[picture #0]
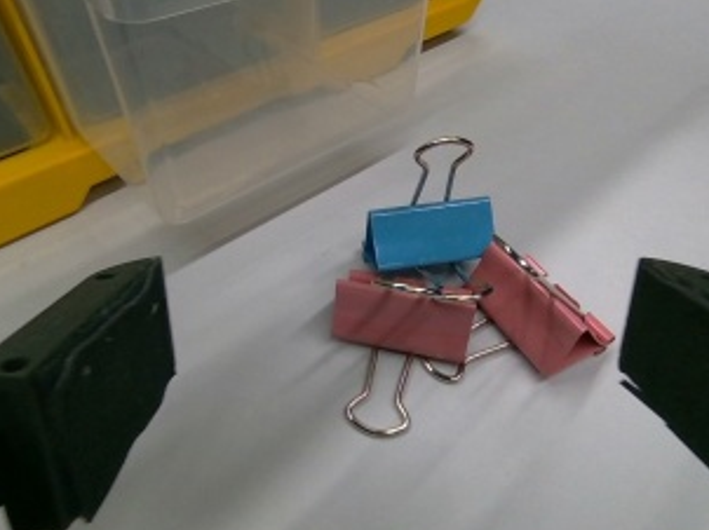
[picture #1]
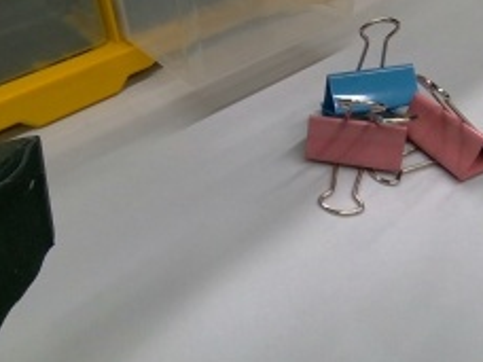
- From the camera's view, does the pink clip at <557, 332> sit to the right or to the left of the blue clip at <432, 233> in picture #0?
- Right.
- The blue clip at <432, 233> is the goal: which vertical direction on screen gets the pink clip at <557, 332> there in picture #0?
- Up.
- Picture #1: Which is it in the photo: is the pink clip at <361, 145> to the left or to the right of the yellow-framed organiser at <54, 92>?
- Right.
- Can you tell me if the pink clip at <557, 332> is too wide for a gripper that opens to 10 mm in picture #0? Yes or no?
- Yes.
